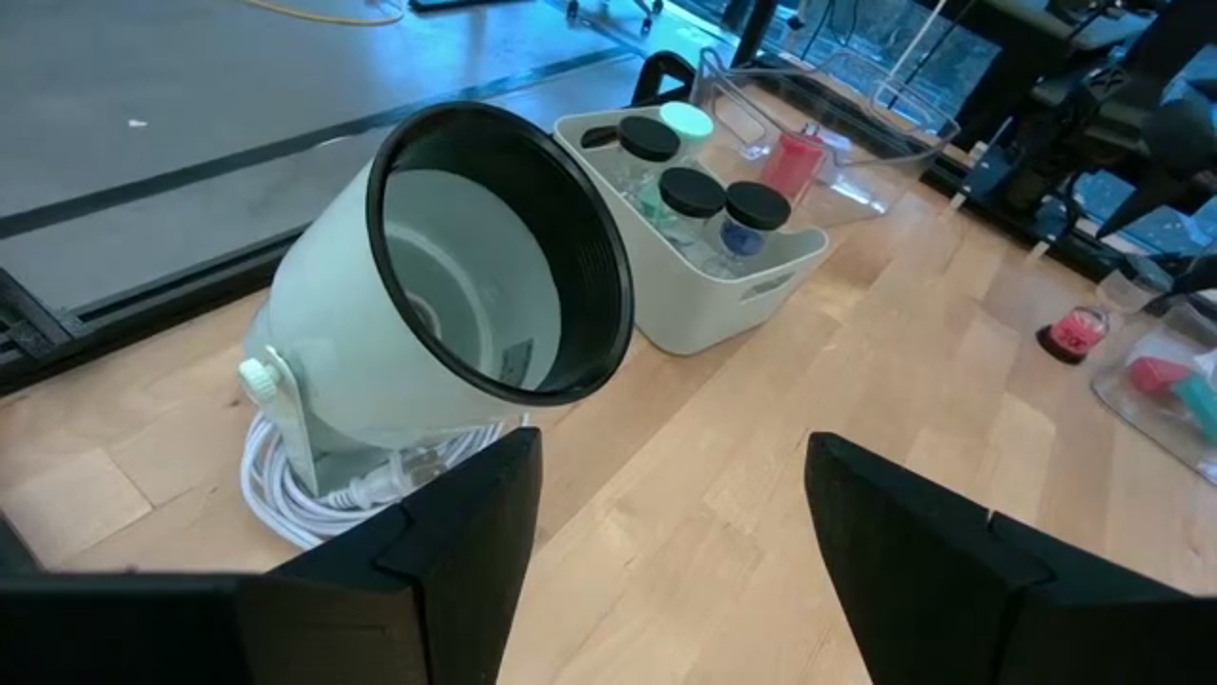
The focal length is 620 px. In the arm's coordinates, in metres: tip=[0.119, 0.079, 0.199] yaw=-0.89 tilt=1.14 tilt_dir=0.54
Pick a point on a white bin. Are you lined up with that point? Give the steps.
White bin: pixel (698, 307)
Going straight down, the gripper lands: below the picture
Offset right in the picture ≈ 0.091 m
Offset up in the picture ≈ 0.234 m
Picture right, in the arm's axes = (cos(yaw), sin(yaw)) = (cos(-0.89), sin(-0.89)) = (0.629, -0.777)
Picture up, in the arm's axes = (-sin(yaw), cos(yaw)) = (0.777, 0.629)
Move = offset right * picture right + offset up * picture up = 0.091 * (0.629, -0.777) + 0.234 * (0.777, 0.629) = (0.239, 0.076) m
Target = tip + move = (0.119, 0.079) + (0.239, 0.076) = (0.358, 0.155) m
Length of the move = sqrt(0.239^2 + 0.076^2) = 0.251 m
Lined up (within 0.02 m)? 0.251 >= 0.02, so no
